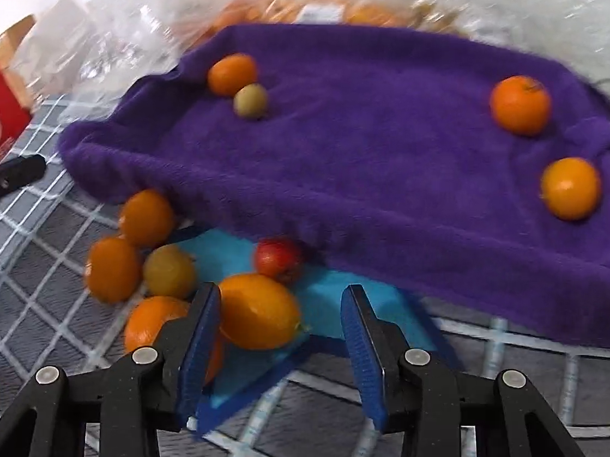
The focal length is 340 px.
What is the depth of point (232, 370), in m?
0.131
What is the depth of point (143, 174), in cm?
18.0
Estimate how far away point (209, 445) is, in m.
0.108
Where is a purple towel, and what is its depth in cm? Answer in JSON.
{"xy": [379, 157], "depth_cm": 19.2}
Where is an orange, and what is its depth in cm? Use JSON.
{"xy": [518, 101], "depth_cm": 16.6}
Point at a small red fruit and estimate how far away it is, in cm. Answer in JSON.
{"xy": [279, 255], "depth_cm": 14.3}
